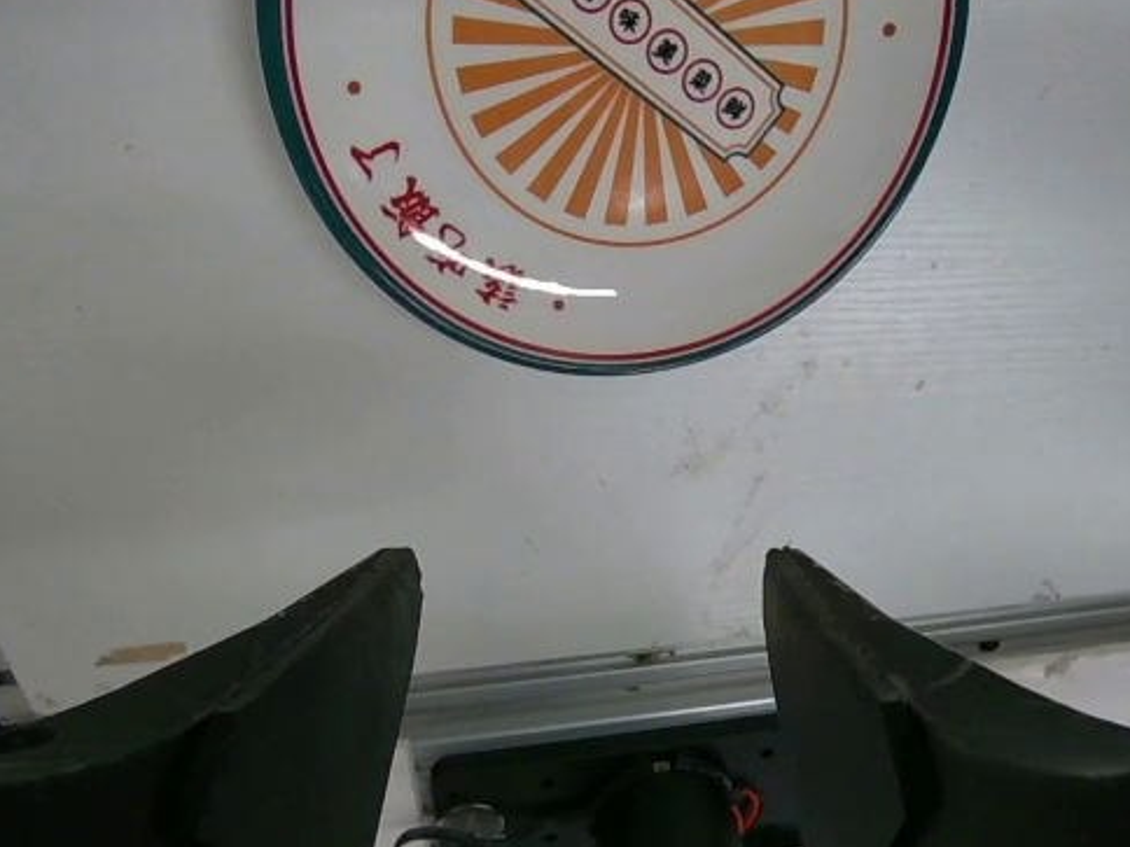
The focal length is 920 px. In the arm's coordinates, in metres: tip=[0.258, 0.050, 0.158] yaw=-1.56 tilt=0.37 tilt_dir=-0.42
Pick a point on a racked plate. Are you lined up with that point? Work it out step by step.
Racked plate: pixel (605, 129)
Where the gripper would land: (522, 269)
Offset right in the image ~ 0.025 m
Offset up in the image ~ 0.040 m
Image right, in the arm's axes = (cos(yaw), sin(yaw)) = (cos(-1.56), sin(-1.56)) = (0.011, -1.000)
Image up, in the arm's axes = (-sin(yaw), cos(yaw)) = (1.000, 0.011)
Move = offset right * image right + offset up * image up = 0.025 * (0.011, -1.000) + 0.040 * (1.000, 0.011) = (0.040, -0.025) m
Target = tip + move = (0.258, 0.050) + (0.040, -0.025) = (0.298, 0.025) m
Length of the move = sqrt(0.040**2 + (-0.025)**2) = 0.047 m
Lined up (within 0.02 m)? 0.047 >= 0.02, so no
